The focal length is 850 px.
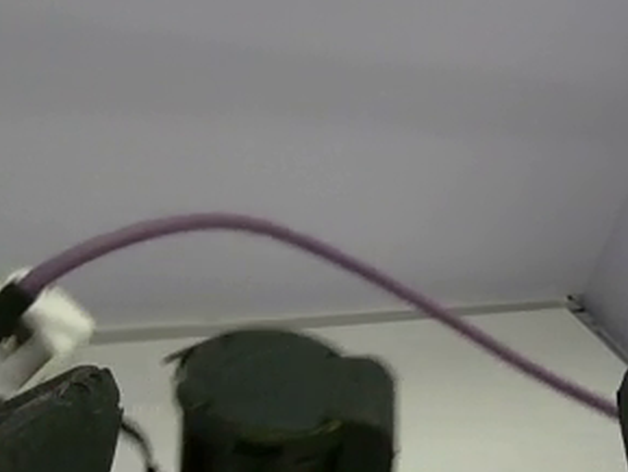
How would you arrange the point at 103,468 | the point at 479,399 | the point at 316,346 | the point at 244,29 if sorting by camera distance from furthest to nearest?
1. the point at 479,399
2. the point at 244,29
3. the point at 316,346
4. the point at 103,468

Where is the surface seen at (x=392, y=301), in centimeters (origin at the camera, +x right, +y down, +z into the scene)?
(9.3, 7.8, 100.2)

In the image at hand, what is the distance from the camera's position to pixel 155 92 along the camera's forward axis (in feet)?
2.46

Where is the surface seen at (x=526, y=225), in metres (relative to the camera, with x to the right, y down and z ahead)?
(0.263, -0.013, 1.033)

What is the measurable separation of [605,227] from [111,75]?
2.215ft

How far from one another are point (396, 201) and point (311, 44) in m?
0.21

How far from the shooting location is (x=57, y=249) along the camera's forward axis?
2.598ft

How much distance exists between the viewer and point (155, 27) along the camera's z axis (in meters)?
0.72

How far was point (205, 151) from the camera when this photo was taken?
0.80 metres

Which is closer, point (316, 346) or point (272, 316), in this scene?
point (316, 346)

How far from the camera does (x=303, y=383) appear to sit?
0.26 m

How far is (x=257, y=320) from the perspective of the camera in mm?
925

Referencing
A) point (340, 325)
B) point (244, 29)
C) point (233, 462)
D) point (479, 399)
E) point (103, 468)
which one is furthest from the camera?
point (340, 325)

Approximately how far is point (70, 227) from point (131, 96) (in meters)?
0.13

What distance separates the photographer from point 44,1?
2.221 feet

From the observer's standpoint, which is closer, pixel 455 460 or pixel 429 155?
pixel 455 460

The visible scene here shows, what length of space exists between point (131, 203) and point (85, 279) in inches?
3.46

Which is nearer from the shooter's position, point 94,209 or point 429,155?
point 94,209

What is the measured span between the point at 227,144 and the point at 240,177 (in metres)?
0.04

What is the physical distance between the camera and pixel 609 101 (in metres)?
0.98

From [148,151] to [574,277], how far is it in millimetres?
626

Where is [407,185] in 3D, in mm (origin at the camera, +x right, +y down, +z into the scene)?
(102, -53, 921)

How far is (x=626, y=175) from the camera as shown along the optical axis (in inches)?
41.81
